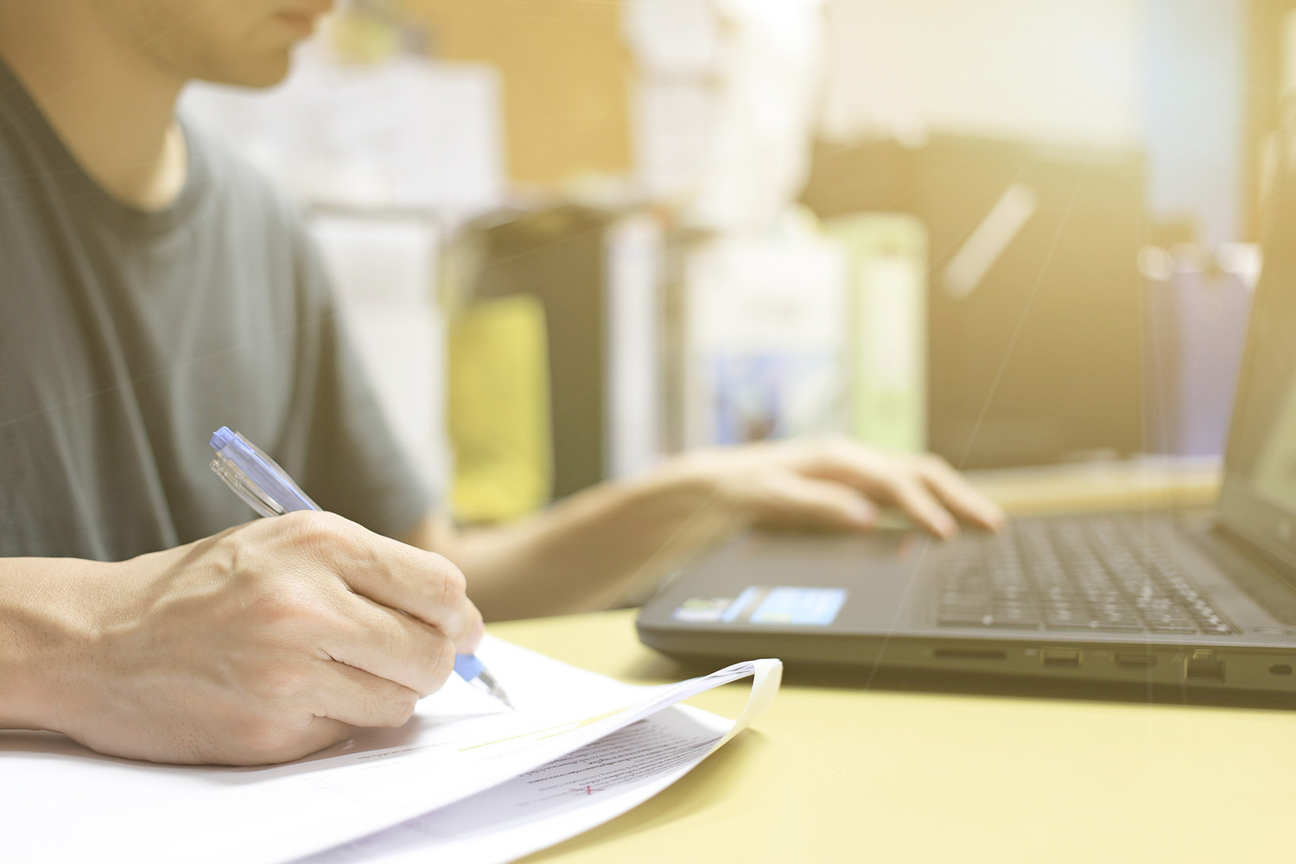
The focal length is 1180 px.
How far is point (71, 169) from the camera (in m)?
0.491
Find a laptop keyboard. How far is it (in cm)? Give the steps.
Position in the image: (1072, 581)
Edge pixels: (943, 574), (1233, 628)
Size in the image = √((1233 - 943)² + (628 - 574)²) = 295 px
Actual size ≈ 14.4 cm
Depth = focal length × actual size / size in the image = 1180 × 14.4 / 295 = 57.6 cm
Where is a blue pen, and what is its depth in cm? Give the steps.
Position in the image: (289, 498)
Edge pixels: (212, 436), (512, 706)
Size in the image = √((512 - 212)² + (706 - 436)²) = 404 px
Actual size ≈ 15.4 cm
Depth = focal length × actual size / size in the image = 1180 × 15.4 / 404 = 45.0 cm
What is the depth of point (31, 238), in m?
0.483
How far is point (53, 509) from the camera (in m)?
0.473
